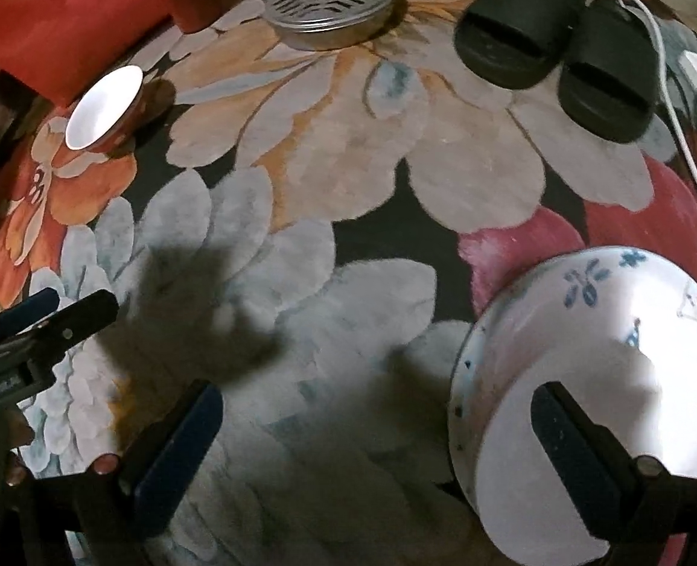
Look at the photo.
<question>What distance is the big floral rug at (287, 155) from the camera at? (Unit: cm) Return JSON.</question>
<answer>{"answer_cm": 28.9}</answer>
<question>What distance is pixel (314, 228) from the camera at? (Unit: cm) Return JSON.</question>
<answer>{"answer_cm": 26.9}</answer>
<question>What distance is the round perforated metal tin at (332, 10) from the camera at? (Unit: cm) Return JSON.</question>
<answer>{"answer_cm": 28.1}</answer>
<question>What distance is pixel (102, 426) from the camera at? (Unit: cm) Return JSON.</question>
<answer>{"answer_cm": 26.3}</answer>
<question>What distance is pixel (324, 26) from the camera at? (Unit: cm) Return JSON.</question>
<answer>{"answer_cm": 28.0}</answer>
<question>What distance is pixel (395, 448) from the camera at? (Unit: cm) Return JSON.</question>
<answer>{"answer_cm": 22.4}</answer>
